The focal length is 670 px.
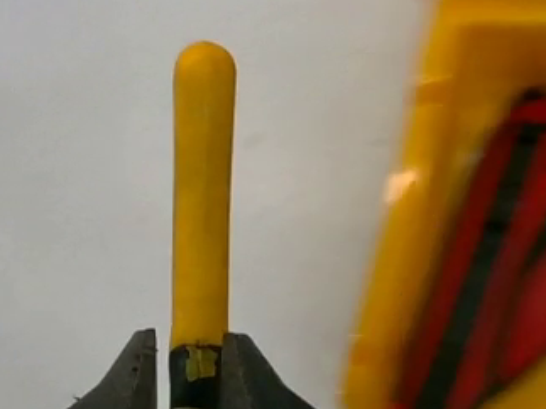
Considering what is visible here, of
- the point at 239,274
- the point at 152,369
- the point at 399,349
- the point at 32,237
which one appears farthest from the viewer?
the point at 32,237

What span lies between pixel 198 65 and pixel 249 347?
0.06m

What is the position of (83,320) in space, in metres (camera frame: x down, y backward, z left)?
(0.062, -0.346, 0.102)

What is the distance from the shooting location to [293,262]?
0.32 m

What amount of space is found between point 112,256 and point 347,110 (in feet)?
0.46

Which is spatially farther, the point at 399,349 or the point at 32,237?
the point at 32,237

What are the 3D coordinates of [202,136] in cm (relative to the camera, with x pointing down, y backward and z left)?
(-1.3, -13.0, 1.4)

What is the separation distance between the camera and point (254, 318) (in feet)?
1.04

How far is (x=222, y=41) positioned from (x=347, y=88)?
0.234ft

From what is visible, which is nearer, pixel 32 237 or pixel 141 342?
pixel 141 342

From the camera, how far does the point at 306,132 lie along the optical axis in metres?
0.33

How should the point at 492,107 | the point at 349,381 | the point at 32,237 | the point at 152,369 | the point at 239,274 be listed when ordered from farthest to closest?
1. the point at 32,237
2. the point at 239,274
3. the point at 492,107
4. the point at 349,381
5. the point at 152,369

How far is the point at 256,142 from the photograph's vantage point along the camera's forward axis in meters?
0.33

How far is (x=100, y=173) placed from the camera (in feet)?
1.17

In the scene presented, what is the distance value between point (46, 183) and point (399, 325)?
21.5 centimetres

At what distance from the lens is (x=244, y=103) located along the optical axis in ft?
1.10

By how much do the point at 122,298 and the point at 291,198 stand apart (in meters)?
0.10

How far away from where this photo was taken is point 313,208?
318mm

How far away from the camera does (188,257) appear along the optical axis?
13.0 centimetres

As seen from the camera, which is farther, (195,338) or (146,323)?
(146,323)

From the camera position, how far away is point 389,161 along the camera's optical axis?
312mm

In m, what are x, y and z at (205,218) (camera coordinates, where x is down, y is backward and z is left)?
(0.003, -0.130, 0.013)

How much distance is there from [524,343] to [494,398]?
0.99 inches
